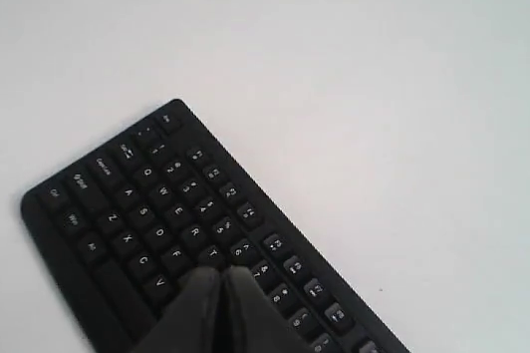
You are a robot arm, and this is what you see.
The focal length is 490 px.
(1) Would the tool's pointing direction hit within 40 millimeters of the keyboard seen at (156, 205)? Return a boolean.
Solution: false
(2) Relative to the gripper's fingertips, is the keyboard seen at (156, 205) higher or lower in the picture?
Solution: higher
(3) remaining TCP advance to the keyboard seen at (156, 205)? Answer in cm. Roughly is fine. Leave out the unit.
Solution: 21
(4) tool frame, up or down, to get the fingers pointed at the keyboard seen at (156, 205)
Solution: down
